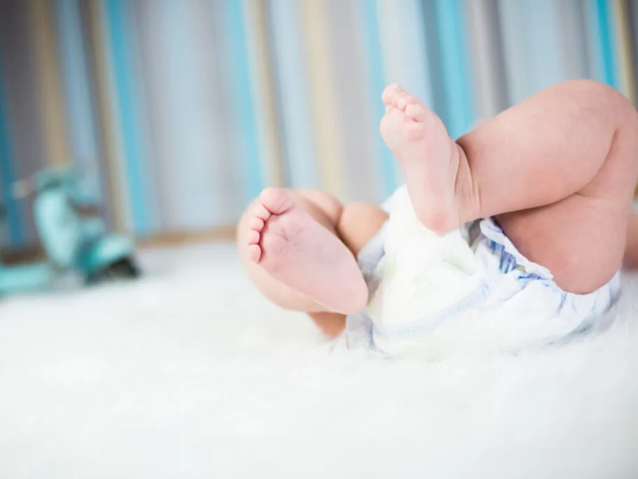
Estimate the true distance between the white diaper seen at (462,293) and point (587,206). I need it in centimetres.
10.5 centimetres
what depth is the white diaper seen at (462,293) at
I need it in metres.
0.653 metres
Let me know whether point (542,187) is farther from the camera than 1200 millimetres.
No
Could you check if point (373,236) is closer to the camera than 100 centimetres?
Yes
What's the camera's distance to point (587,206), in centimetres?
65.8 centimetres
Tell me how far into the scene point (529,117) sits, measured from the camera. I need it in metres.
0.641 metres
